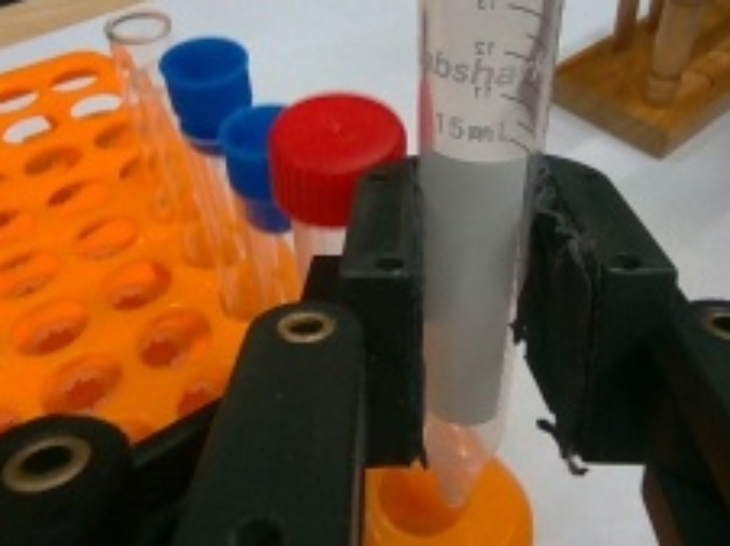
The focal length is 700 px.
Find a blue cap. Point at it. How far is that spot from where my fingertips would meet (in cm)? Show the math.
Where the fingertips would meet: pixel (474, 235), depth ≈ 11.2 cm
Blue cap: pixel (201, 66), depth ≈ 13.4 cm
Forward = object depth - fingertip depth = 13.4 - 11.2 = 2.2 cm
Right of the fingertips ≈ -5.0 cm
Down from the fingertips ≈ -3.1 cm
Total distance = sqrt(forward^2 + right^2 + down^2) = sqrt(2.2^2 + (-5.0)^2 + (-3.1)^2) = 6.3 cm
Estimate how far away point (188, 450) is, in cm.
7.0
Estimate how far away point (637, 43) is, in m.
0.342
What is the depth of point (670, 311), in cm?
7.4
